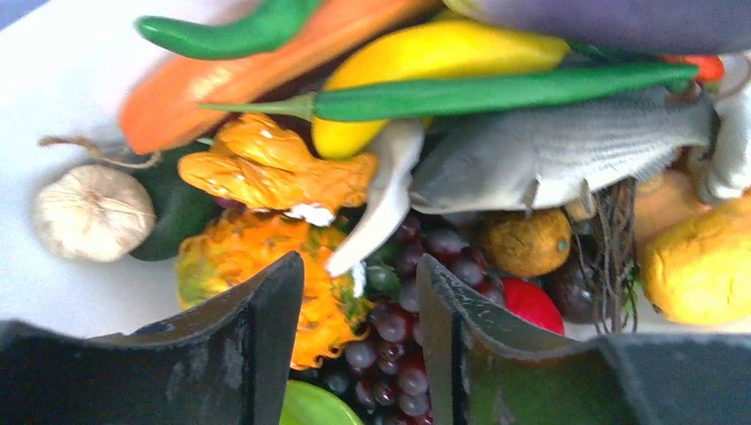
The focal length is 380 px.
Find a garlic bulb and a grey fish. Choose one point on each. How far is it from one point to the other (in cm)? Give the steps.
Garlic bulb: at (92, 213), depth ≈ 18.3 cm
Grey fish: at (567, 150), depth ≈ 18.8 cm
Gap in the image plane ≈ 23.4 cm
Depth gap = 18.8 − 18.3 = 0.5 cm
Distance = √(gap in the image plane² + depth gap²) = √(23.4² + 0.5²) = 23.4 cm
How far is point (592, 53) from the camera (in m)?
0.19
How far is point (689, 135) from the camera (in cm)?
21.3
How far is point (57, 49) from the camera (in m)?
0.13
